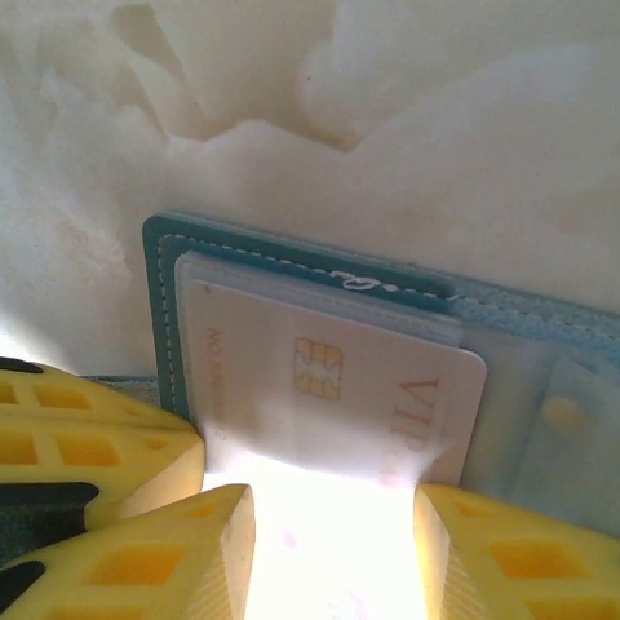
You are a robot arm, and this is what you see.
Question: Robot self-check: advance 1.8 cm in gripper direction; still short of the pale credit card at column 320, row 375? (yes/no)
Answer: no

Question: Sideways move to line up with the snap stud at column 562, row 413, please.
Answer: right by 33 mm

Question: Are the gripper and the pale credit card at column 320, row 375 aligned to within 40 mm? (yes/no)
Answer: yes

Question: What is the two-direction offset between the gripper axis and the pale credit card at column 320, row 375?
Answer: left by 3 mm, up by 24 mm

